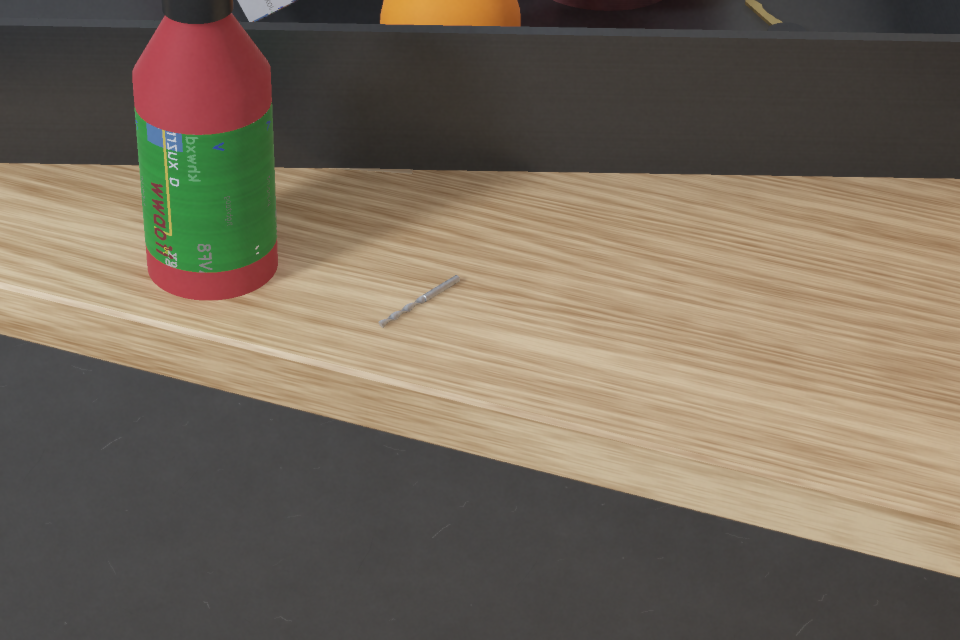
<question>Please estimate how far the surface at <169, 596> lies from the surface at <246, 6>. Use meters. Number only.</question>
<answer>0.77</answer>
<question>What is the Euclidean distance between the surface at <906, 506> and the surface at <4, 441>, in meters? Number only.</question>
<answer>1.22</answer>
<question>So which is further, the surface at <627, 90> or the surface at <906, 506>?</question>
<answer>surface at <627, 90></answer>
